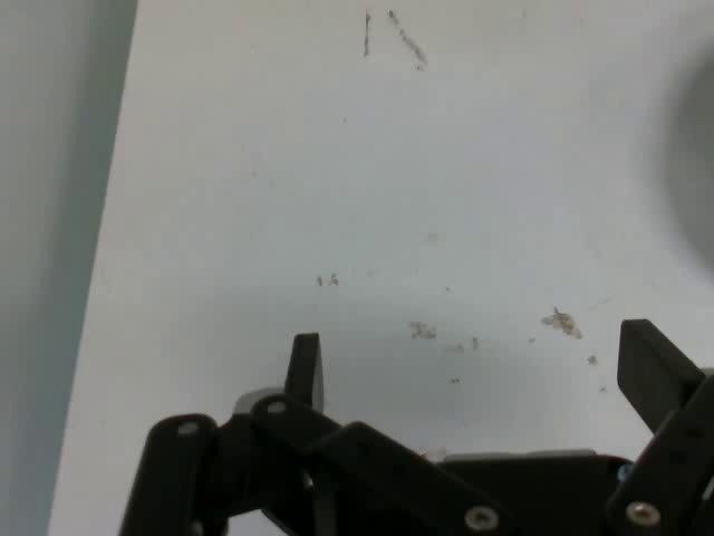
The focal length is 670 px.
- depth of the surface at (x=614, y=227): 0.33 metres
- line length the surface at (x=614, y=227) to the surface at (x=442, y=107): 0.11 metres
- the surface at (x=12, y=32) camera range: 0.48 metres
